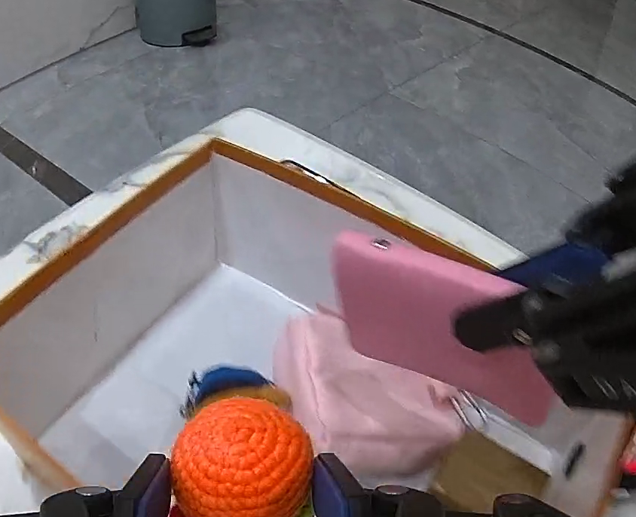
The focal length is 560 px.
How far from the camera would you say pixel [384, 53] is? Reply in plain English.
155 centimeters from the camera.
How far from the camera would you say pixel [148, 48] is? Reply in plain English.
152 centimeters from the camera.
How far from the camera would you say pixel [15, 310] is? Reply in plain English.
24 centimeters from the camera.
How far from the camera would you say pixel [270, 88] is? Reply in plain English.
137 centimeters from the camera.
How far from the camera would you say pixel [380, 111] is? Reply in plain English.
133 centimeters from the camera.
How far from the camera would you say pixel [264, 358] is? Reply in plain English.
36 centimeters from the camera.
